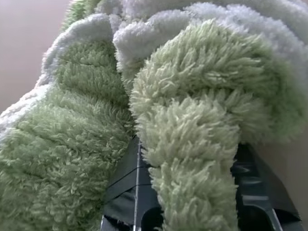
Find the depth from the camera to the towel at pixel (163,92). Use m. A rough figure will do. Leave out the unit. 0.06
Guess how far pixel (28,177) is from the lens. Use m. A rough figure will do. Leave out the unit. 0.08
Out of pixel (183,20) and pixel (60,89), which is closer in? pixel (183,20)
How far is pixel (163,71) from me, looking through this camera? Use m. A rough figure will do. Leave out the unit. 0.06
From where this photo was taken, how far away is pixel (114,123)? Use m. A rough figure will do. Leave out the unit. 0.09
